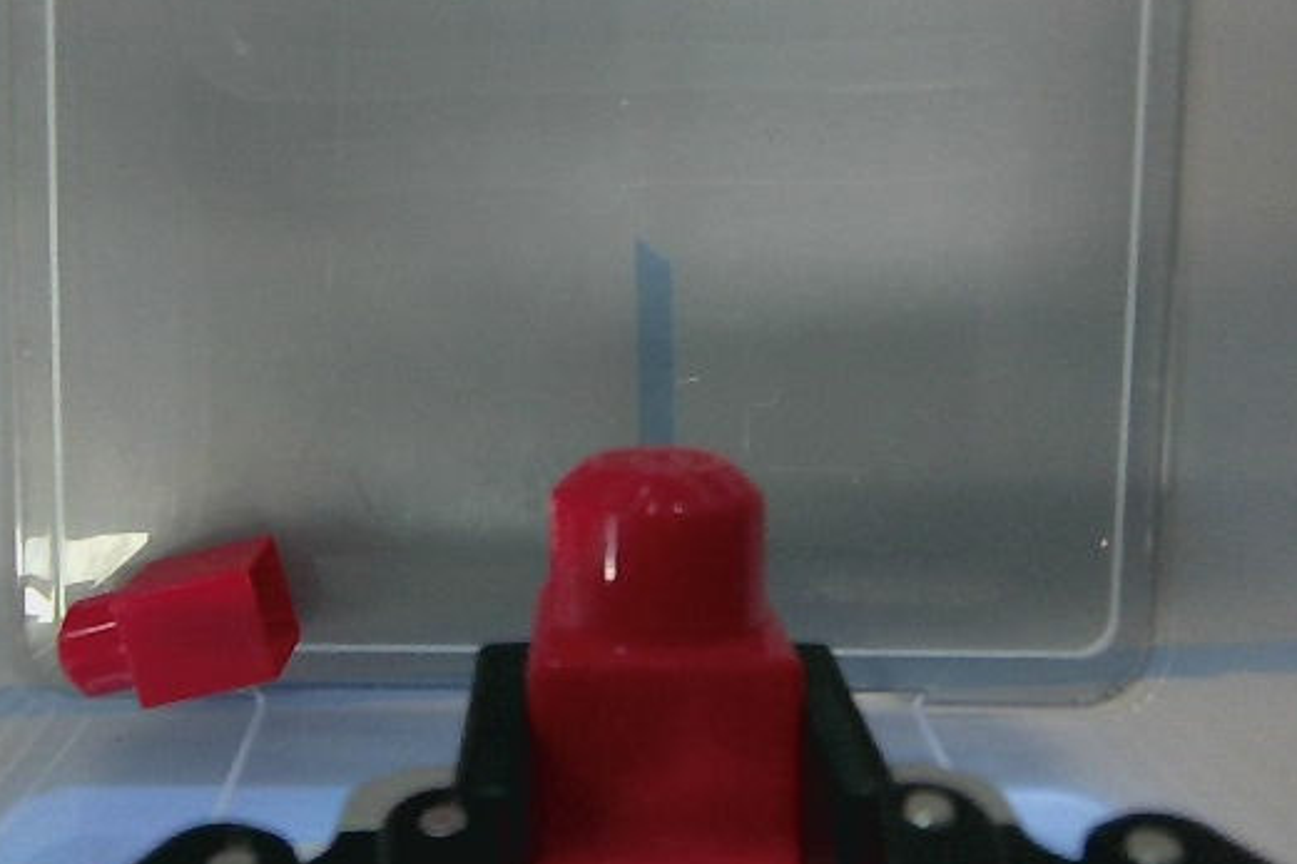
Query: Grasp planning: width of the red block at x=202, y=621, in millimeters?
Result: 38 mm
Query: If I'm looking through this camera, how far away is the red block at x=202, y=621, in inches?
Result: 11.7 in
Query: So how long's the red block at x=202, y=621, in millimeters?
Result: 60 mm
